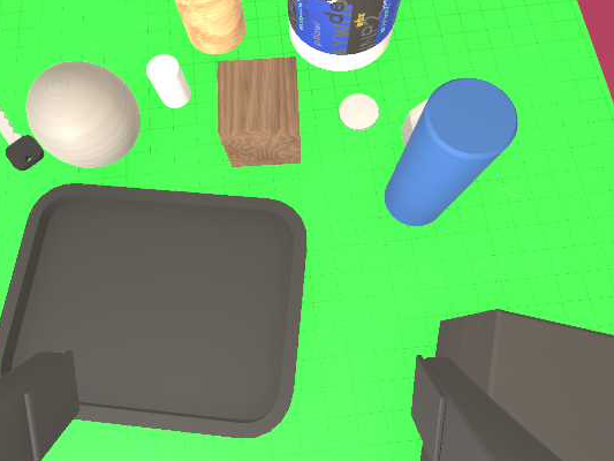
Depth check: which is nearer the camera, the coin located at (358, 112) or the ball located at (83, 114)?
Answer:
ball
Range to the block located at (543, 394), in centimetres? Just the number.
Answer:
14.7
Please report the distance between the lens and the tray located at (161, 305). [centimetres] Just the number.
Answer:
22.3
